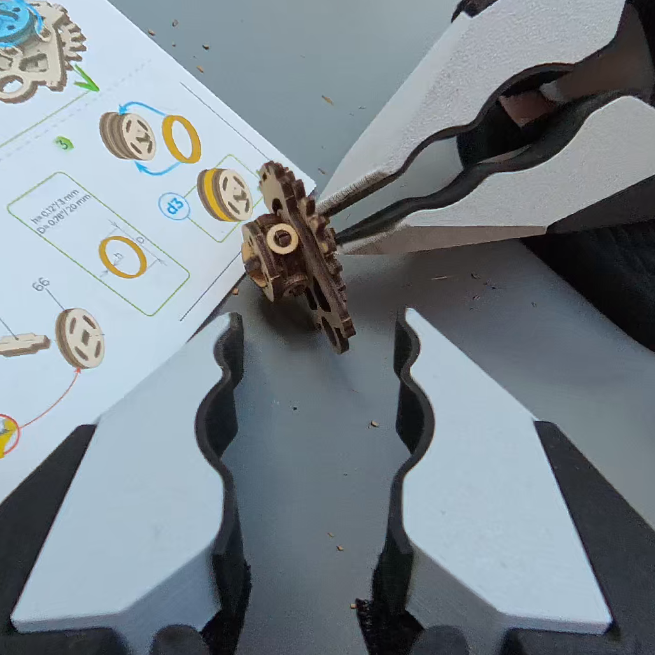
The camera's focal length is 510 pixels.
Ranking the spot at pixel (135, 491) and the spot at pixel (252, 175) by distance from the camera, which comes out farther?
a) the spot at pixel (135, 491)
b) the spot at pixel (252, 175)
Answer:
b
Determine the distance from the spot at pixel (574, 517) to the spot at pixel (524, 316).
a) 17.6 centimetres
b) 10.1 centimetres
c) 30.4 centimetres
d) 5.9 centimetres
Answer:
a
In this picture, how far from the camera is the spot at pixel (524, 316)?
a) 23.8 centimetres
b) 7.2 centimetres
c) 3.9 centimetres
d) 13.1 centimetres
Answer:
a
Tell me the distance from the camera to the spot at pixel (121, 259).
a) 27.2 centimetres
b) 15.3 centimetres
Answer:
b
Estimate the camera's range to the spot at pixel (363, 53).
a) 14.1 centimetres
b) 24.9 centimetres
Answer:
b
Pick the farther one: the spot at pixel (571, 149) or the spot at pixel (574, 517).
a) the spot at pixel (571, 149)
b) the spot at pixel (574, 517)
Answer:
a
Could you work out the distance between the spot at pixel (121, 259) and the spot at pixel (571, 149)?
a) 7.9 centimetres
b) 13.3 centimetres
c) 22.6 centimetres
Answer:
b
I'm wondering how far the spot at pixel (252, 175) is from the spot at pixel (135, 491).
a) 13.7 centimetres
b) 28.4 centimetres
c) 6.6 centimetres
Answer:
a
